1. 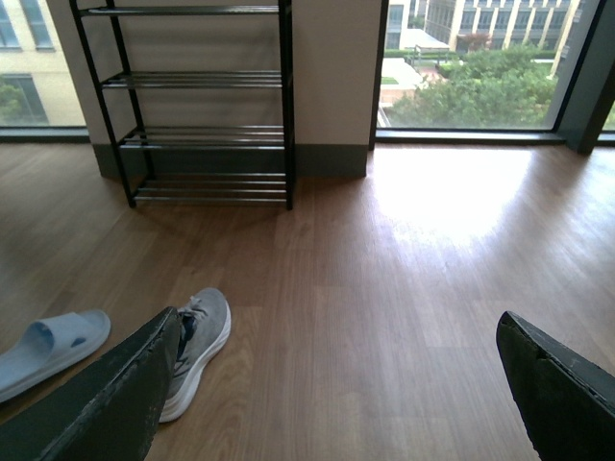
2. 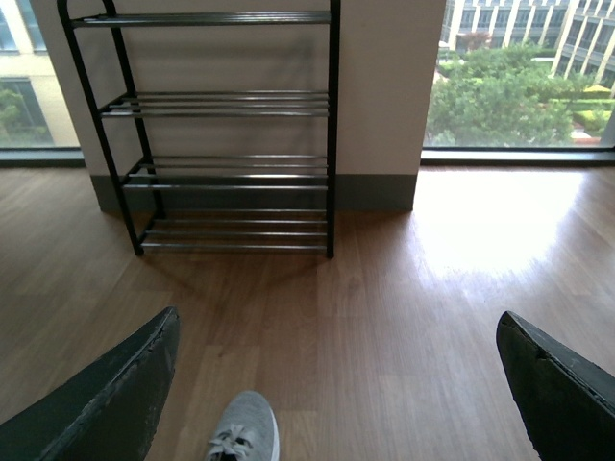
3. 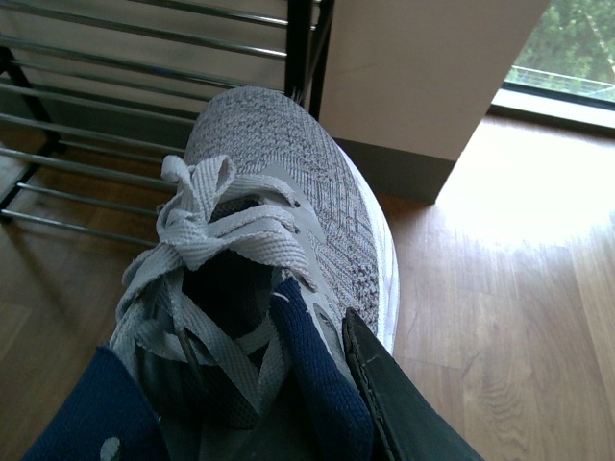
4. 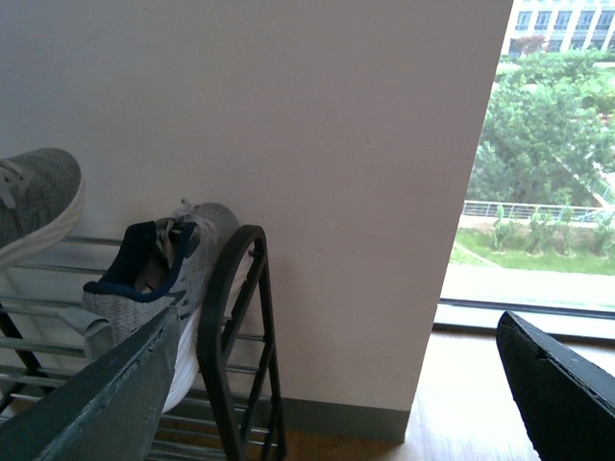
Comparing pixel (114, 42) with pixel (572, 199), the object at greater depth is pixel (572, 199).
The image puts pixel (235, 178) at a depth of 49.3 cm.
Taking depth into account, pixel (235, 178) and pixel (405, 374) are 45.5 cm apart.
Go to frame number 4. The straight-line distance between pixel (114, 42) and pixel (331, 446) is 81.1 cm.
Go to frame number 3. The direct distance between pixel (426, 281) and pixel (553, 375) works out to 25.0 cm.
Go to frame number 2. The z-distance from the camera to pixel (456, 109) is 142.0 cm.
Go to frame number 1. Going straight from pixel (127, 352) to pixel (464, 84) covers 178.5 cm.
